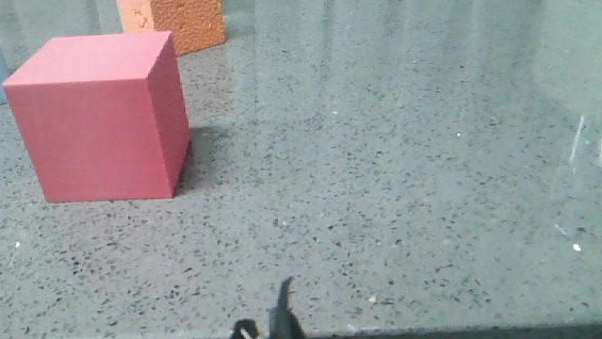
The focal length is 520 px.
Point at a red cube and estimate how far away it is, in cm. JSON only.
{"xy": [100, 115], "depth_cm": 22.5}
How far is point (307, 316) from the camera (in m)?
0.18
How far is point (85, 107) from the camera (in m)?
0.22
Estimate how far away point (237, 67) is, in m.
0.38
